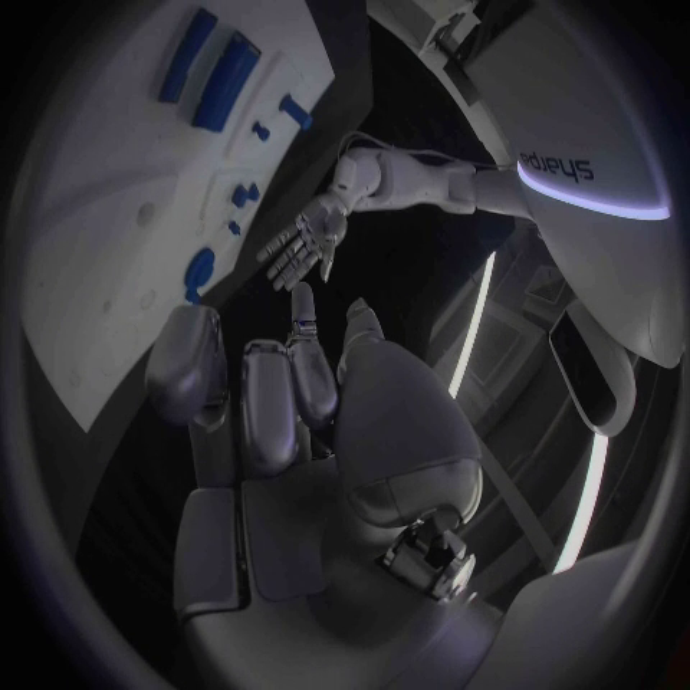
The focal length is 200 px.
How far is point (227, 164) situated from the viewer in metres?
0.165

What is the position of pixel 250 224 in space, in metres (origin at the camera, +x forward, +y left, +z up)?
(0.343, 0.184, 0.197)

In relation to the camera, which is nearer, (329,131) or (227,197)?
(227,197)

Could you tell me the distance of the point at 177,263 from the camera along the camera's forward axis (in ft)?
0.610

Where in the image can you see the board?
(115, 203)

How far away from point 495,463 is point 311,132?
268.3cm

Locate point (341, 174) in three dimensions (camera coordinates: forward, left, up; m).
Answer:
(0.324, -0.002, 0.267)

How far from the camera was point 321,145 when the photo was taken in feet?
1.235

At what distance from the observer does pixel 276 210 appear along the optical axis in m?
0.427

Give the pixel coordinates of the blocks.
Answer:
(230, 79)

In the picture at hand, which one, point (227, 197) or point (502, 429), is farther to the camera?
point (502, 429)

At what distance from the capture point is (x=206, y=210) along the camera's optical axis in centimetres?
18.4

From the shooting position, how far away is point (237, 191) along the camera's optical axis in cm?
21.0

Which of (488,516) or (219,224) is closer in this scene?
(219,224)

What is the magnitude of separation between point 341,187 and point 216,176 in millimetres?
244

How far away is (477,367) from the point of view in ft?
7.305

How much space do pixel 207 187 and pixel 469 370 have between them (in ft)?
9.448

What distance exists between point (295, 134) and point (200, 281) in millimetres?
246

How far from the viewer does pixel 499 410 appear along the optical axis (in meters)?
1.827
